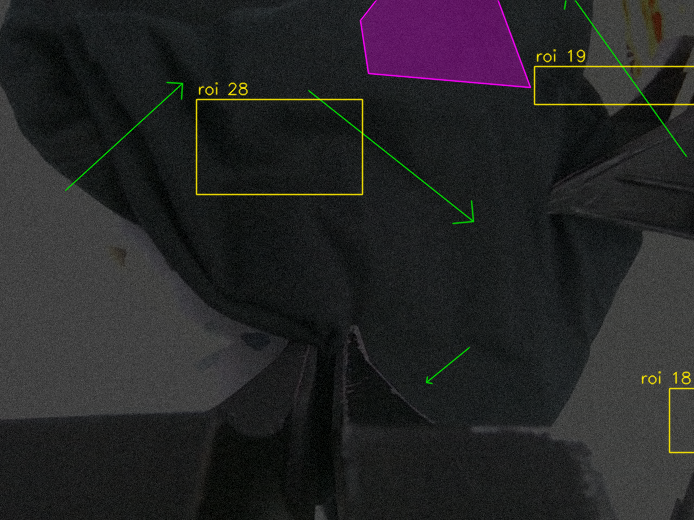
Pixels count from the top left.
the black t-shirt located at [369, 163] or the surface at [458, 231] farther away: The surface at [458, 231]
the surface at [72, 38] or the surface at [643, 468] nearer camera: The surface at [72, 38]
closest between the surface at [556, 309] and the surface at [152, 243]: The surface at [152, 243]
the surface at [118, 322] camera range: 12.1 cm
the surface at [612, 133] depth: 24.8 cm
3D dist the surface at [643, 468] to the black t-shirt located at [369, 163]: 45.2 cm
